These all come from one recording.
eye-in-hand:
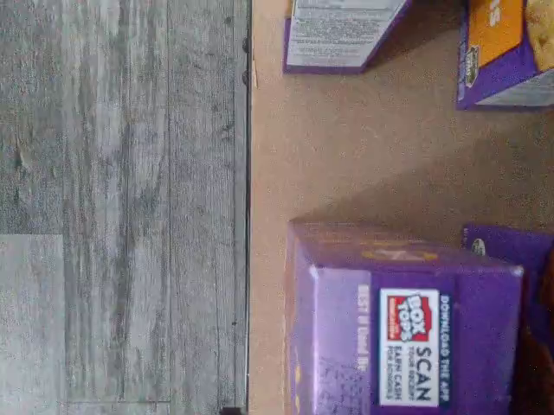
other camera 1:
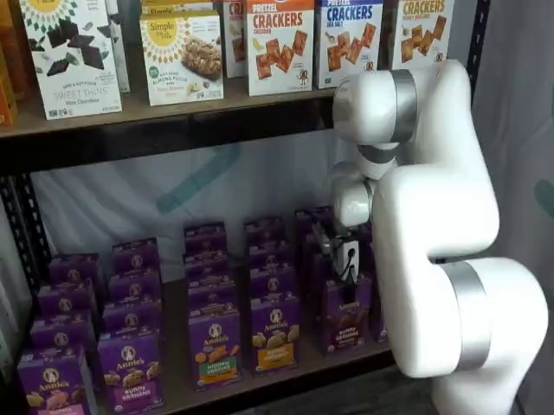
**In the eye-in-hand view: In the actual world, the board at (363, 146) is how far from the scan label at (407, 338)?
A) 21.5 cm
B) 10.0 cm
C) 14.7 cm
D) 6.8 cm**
A)

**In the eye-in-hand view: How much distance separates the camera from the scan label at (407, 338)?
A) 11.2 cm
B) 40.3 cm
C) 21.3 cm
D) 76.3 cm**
A)

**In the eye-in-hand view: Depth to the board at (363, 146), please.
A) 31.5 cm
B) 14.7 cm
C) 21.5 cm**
A)

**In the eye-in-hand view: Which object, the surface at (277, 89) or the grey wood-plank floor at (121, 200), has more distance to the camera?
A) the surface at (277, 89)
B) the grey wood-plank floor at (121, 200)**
B)

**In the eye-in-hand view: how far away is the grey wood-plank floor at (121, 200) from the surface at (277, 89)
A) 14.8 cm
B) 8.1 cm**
A)

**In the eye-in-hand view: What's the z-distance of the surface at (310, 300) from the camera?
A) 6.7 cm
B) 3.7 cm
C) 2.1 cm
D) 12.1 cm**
D)

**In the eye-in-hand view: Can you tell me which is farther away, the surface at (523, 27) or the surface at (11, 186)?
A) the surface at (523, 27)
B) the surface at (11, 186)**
B)

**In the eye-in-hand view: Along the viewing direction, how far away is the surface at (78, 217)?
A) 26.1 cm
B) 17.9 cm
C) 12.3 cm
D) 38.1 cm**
D)

